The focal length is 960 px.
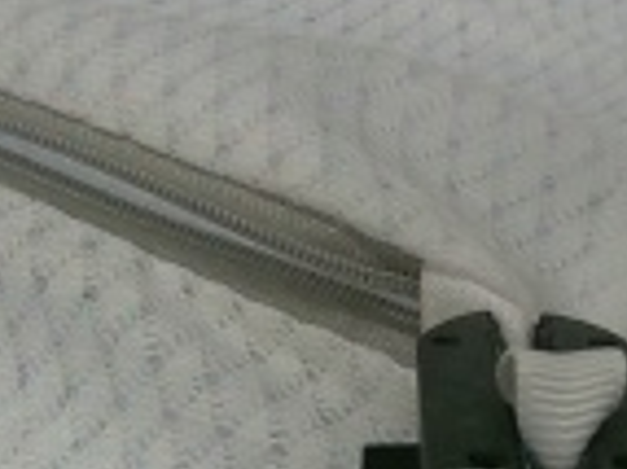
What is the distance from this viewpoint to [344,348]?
0.432 feet

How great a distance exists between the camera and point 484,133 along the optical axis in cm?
16.1

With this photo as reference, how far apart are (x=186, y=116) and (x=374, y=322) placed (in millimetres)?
47

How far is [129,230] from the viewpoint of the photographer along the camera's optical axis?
0.484ft

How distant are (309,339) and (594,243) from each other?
44 mm

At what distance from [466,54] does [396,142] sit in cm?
2.9

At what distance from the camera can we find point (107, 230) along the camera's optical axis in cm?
14.8

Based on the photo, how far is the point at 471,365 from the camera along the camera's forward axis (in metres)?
0.093

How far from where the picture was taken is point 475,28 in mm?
178

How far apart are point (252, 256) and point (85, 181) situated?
3.2 cm

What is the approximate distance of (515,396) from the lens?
0.084m

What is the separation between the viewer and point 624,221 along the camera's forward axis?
142 millimetres

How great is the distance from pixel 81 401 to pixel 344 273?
4.0 centimetres

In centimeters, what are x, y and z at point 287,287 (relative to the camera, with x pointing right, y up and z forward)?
(-0.3, -0.8, 13.9)

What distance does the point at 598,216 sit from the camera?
0.468 feet

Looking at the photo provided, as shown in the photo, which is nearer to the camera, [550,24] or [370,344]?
[370,344]

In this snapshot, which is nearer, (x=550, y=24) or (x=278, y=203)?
(x=278, y=203)

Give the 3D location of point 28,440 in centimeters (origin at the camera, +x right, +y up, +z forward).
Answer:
(-3.6, -2.7, 12.5)

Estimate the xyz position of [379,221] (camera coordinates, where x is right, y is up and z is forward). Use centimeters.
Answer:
(1.0, 0.2, 13.6)

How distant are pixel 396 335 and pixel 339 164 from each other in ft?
0.091
